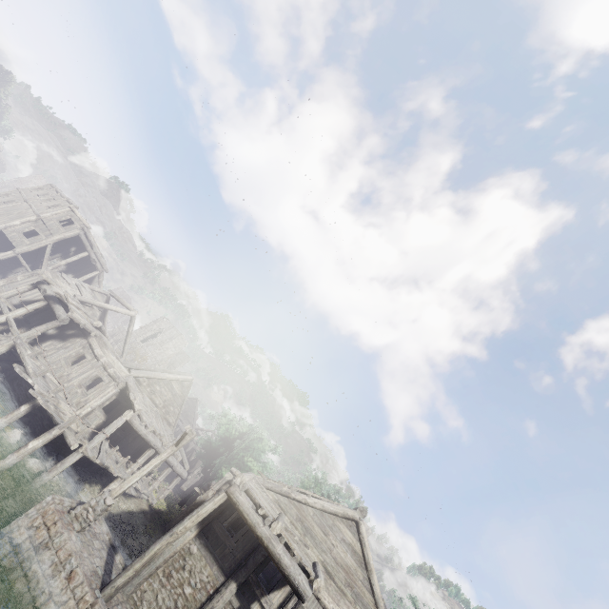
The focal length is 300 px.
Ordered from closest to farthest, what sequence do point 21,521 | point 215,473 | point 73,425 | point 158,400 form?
point 21,521
point 73,425
point 158,400
point 215,473

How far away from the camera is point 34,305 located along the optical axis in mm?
18469

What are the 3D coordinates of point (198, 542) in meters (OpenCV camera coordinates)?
(-4.38, 9.83, 12.56)

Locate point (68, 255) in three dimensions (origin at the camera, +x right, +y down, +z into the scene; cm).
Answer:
(-2390, -497, 3091)

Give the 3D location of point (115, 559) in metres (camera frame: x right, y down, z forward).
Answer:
(-7.66, 10.32, 12.34)

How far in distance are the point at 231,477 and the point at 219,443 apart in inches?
534

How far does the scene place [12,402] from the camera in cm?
1620

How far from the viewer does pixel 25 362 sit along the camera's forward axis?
15492 mm

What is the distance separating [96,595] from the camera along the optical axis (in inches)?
373

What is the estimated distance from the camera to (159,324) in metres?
40.4

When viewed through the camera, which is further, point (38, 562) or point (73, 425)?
point (73, 425)

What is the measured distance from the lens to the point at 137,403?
54.7 ft

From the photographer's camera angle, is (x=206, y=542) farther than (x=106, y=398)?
No

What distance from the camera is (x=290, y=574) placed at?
35.4 feet

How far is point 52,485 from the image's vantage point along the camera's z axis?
579 inches

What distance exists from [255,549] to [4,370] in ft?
56.5

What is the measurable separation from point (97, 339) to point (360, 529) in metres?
18.7

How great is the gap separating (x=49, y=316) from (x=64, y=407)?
29.6 ft

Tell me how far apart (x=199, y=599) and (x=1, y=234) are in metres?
34.4

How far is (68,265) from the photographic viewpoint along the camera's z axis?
31.2 m

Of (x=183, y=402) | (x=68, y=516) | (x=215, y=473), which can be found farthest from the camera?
(x=215, y=473)

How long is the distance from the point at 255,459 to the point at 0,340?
26230mm

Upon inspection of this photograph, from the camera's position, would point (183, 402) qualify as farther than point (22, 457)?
Yes
